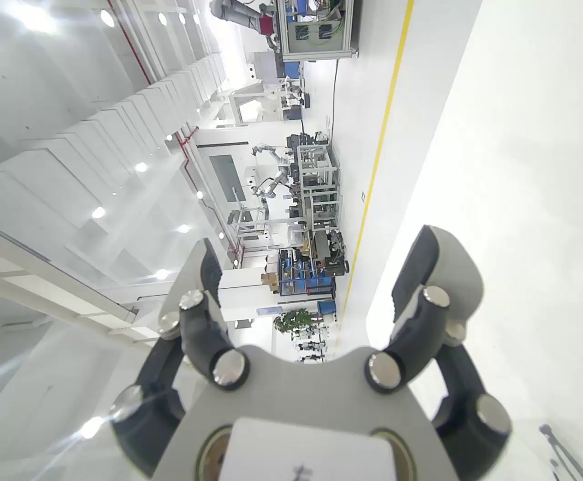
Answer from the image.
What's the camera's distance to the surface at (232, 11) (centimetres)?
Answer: 244.7 cm
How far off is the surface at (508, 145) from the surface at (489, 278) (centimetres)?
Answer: 15.5 cm
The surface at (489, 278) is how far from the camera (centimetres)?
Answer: 25.1 cm
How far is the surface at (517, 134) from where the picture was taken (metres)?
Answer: 0.204 m
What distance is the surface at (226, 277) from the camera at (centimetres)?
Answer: 572.7 cm
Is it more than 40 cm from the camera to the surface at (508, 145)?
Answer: no
